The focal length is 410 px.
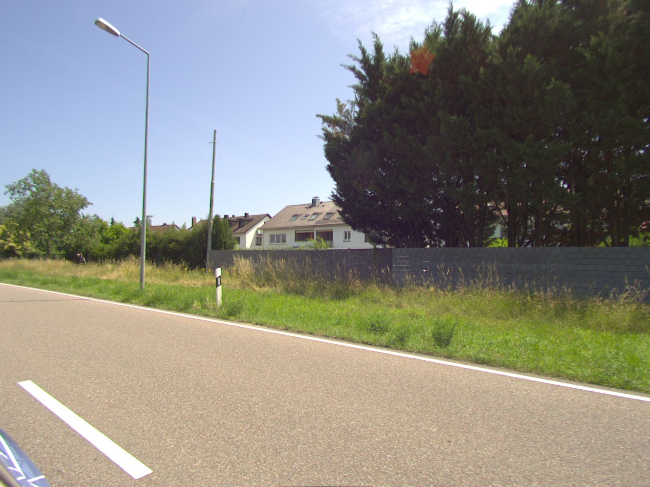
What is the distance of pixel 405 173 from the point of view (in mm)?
15320

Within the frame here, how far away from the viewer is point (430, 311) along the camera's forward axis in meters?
9.72

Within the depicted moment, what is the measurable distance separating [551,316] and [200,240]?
2501 cm

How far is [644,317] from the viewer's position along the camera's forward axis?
7476mm

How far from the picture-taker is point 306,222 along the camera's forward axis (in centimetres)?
6198

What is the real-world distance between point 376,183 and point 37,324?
471 inches

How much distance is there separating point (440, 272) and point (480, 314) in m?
8.40

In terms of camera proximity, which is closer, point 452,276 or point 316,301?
point 316,301

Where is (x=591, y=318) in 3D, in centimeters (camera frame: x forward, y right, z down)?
(797, 525, 143)

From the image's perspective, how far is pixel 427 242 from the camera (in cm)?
2165

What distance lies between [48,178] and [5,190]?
164 inches

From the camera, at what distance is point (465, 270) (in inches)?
661

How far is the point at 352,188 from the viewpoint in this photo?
1753 centimetres

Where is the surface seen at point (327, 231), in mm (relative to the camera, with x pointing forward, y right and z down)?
(58190, 427, -1626)

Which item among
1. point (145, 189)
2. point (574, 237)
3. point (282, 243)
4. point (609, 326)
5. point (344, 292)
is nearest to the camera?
point (609, 326)

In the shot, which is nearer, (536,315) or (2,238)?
(536,315)

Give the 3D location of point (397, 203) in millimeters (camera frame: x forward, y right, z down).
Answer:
(16039, 2892, -1537)

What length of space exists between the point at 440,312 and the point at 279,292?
5.85 metres

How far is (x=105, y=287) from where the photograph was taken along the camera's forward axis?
17029mm

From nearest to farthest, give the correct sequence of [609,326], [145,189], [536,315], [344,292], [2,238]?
[609,326] → [536,315] → [344,292] → [145,189] → [2,238]

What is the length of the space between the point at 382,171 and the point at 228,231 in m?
17.2

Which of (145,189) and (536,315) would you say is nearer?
(536,315)

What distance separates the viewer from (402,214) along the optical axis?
52.2 feet
